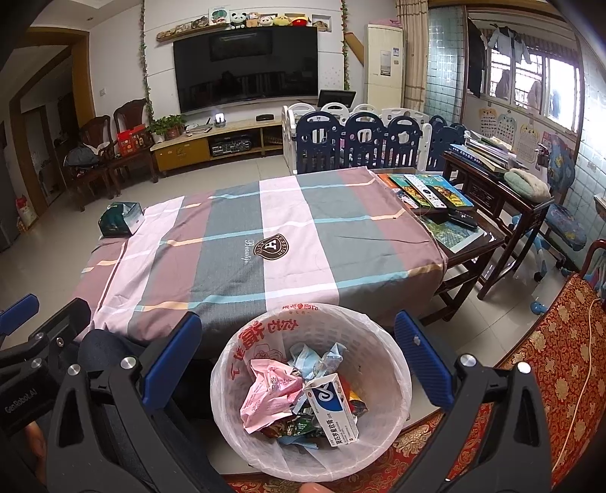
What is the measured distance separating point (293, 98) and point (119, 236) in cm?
258.1

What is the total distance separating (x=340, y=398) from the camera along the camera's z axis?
27.8cm

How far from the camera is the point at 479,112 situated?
2.34 m

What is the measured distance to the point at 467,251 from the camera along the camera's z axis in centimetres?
48.9

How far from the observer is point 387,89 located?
216.1 centimetres

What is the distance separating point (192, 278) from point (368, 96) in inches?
109.09

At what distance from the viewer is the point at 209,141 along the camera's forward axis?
2177 millimetres

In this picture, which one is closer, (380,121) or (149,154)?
(380,121)

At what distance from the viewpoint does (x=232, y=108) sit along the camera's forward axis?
7.606 feet

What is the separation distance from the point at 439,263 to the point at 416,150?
1759 millimetres

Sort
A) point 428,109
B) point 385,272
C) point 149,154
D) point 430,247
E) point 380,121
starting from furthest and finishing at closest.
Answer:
point 428,109 → point 149,154 → point 380,121 → point 430,247 → point 385,272

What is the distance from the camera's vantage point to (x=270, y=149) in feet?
7.87

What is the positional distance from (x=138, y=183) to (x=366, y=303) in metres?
2.87

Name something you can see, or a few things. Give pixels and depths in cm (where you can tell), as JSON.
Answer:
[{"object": "red patterned cushion", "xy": [549, 364]}, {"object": "white waste bin", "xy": [383, 364], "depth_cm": 31.6}, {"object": "pink wrapper", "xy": [269, 394], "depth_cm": 29.5}]

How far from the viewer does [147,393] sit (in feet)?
0.19

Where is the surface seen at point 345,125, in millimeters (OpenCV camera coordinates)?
(340, -909, 1576)

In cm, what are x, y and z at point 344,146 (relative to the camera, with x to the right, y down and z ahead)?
(33.9, -77.7, 168.6)

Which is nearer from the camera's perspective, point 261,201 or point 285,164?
point 261,201
